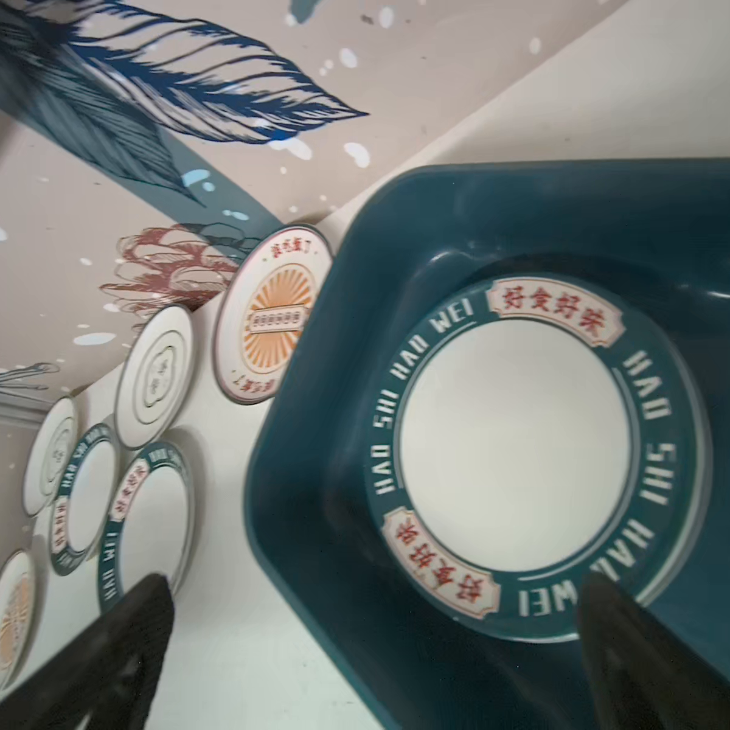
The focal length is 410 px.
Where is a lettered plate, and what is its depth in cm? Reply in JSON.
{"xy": [537, 469], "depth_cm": 20.6}
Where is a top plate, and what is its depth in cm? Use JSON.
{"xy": [160, 363], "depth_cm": 54.3}
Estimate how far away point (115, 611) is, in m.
0.08
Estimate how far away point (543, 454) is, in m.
0.21
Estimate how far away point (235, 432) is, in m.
0.41
